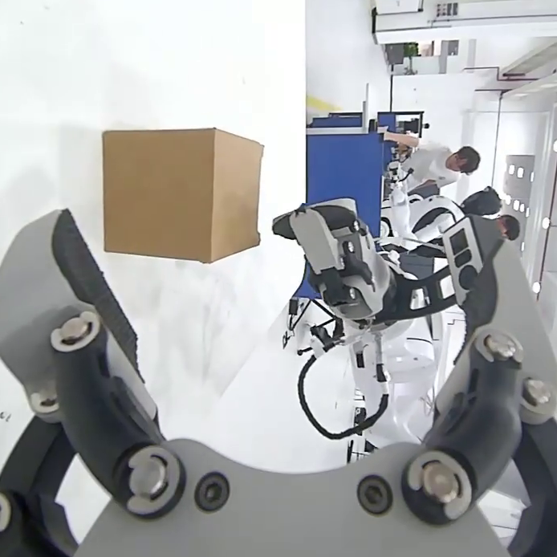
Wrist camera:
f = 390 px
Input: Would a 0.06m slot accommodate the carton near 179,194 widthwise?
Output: no
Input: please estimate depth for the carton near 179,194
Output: ~9.3in
